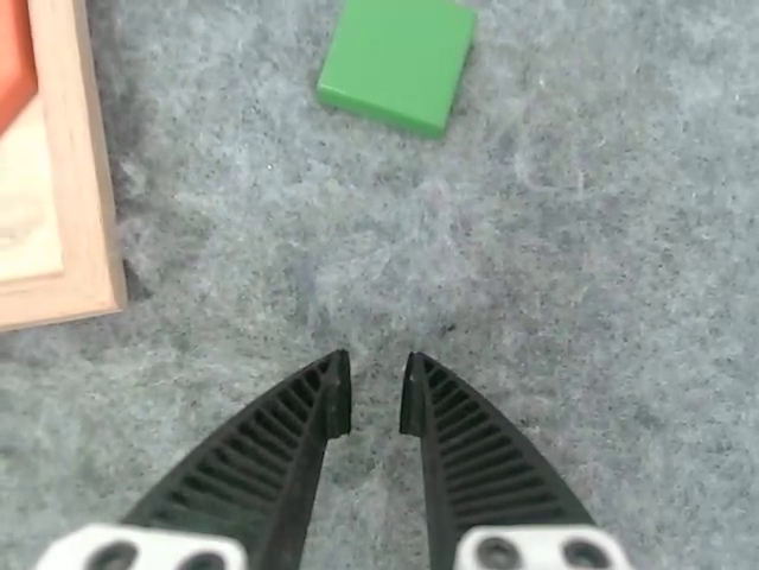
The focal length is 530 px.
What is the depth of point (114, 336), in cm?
13.6
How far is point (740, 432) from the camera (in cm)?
16.2
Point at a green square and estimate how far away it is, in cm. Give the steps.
Position in the image: (397, 61)
Edges: (333, 34), (459, 75)
Apparent size = sqrt((459 - 333)^2 + (75 - 34)^2) = 133 px
True size: about 3.5 cm
Depth = focal length * true size / apparent size = 530 * 3.5 / 133 = 13.9 cm
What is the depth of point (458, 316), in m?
0.150
